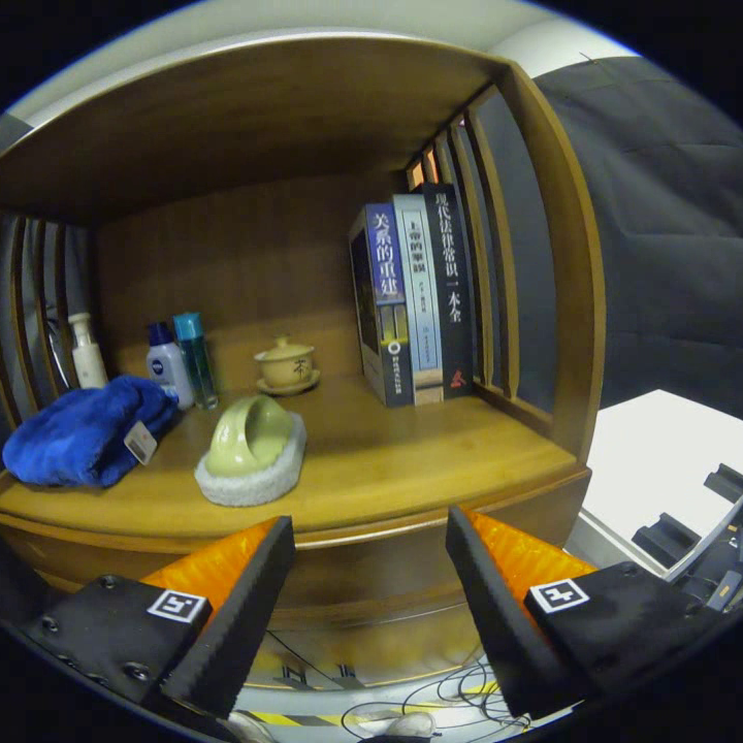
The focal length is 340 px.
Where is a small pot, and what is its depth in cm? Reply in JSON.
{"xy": [285, 362], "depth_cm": 43.2}
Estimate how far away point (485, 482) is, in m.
0.210
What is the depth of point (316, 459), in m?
0.270
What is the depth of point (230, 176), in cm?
38.4
